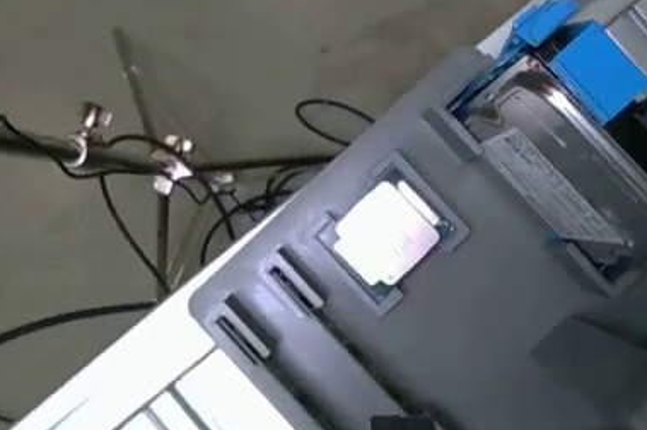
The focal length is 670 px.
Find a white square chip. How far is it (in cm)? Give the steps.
Location: (388, 234)
Edge pixels: (352, 268), (422, 198)
Size in the image = sqrt((422 - 352)^2 + (268 - 198)^2) = 99 px
Physical size: about 5.0 cm
Distance = focal length * physical size / size in the image = 670 * 5.0 / 99 = 33.8 cm
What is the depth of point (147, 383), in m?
0.36
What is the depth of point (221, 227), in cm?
114.1
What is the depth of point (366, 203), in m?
0.34
